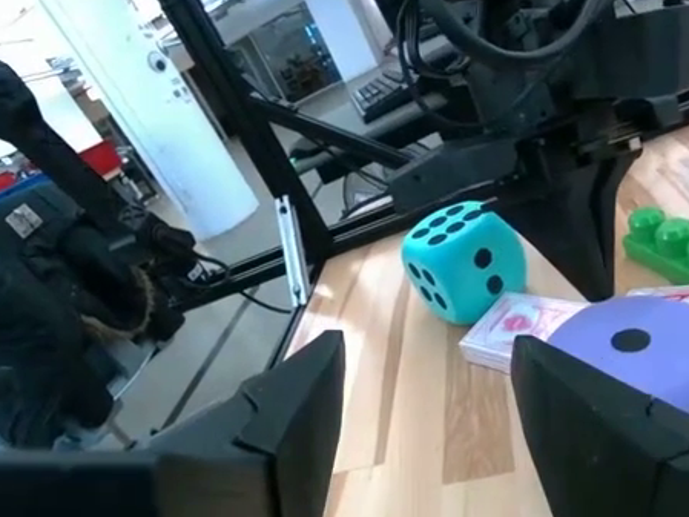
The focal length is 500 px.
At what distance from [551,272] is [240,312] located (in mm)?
2642

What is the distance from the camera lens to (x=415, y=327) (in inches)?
18.23

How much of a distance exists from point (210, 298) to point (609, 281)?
0.636 m

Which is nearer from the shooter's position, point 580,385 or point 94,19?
point 580,385

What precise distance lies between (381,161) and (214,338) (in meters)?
2.348

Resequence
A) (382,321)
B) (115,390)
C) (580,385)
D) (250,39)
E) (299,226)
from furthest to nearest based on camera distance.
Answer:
(250,39) > (115,390) > (299,226) > (382,321) > (580,385)

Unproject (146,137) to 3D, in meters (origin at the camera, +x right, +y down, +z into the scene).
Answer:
(-1.596, -0.981, 4.188)

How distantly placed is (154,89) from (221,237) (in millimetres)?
1294

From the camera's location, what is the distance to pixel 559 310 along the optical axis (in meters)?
0.354

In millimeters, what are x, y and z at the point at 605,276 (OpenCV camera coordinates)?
(136, 10, 249)

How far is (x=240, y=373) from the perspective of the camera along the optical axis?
2.296 m

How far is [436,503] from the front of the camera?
0.292m

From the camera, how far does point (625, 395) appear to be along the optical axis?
7.2 cm

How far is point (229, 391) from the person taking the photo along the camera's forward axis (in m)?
2.205

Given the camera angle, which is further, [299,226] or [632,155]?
[299,226]

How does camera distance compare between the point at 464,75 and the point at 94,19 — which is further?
the point at 94,19

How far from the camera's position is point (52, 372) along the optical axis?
132.3 centimetres

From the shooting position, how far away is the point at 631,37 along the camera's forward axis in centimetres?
18.9

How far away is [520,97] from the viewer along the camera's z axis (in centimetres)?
22.9

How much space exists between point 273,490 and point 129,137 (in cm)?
465.5

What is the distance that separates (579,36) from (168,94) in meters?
4.405

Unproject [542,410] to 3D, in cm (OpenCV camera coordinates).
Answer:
(3.6, 2.7, 8.7)

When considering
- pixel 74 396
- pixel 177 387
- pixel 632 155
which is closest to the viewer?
pixel 632 155
